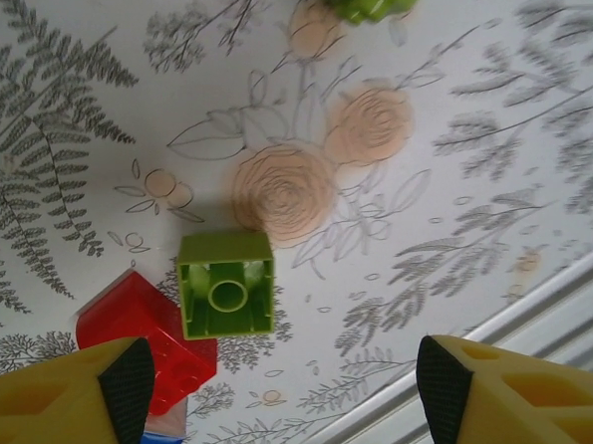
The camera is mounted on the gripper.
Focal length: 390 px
- left/right shift for the small green brick at pixel (224, 267): Left by 2.0 centimetres
- range to the small green brick at pixel (224, 267): 13.6 centimetres
